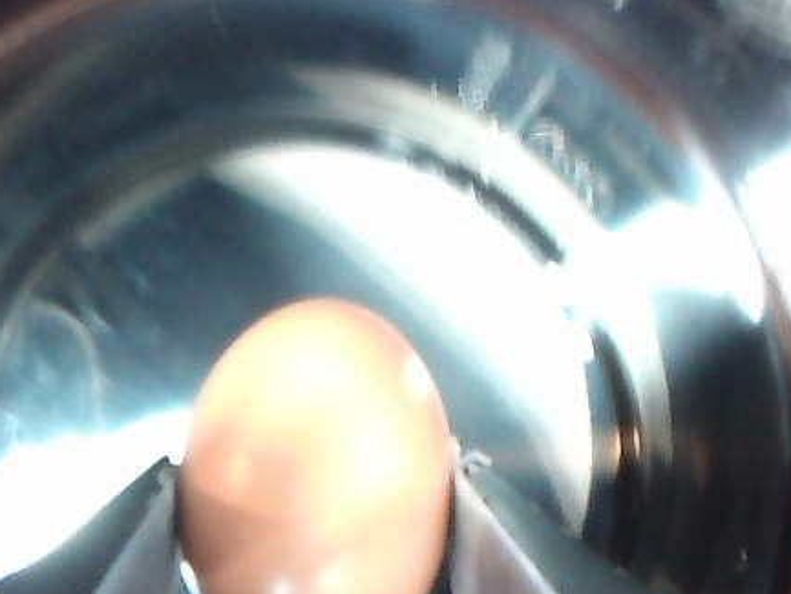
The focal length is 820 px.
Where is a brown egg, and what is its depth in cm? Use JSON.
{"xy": [316, 479], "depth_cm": 10.9}
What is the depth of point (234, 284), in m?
0.182
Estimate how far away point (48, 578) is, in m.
0.089
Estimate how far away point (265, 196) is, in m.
0.183
